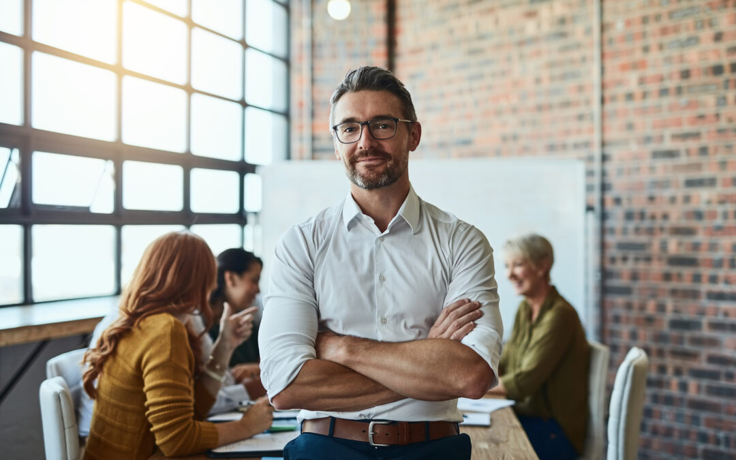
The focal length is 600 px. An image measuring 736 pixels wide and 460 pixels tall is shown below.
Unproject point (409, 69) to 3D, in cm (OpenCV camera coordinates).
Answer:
(34, -130, 491)

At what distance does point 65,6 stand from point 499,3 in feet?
9.78

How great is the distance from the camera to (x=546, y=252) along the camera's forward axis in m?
3.01

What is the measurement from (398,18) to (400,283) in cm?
384

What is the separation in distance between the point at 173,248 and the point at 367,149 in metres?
0.86

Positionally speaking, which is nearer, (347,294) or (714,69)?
(347,294)

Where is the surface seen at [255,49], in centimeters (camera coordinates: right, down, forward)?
(-91, -147, 491)

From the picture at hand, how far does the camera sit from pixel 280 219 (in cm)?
432

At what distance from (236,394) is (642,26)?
3.47 meters

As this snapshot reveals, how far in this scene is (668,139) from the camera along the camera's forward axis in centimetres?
393

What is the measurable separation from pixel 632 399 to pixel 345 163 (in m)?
1.50

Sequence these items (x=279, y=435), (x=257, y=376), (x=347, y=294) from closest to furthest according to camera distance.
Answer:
(x=347, y=294) < (x=279, y=435) < (x=257, y=376)

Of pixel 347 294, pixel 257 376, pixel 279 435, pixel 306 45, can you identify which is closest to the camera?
pixel 347 294

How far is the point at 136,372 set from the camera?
1.89 m

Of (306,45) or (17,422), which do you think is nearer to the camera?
(17,422)

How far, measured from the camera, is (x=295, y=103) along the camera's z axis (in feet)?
16.8

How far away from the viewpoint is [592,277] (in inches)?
164

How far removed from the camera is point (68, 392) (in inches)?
75.0

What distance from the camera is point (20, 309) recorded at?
3307mm

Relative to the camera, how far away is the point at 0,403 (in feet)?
10.2

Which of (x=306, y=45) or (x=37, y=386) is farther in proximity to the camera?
(x=306, y=45)

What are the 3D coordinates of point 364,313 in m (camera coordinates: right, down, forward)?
(-0.01, 0.22, 1.59)

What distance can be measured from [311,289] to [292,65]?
3.88m
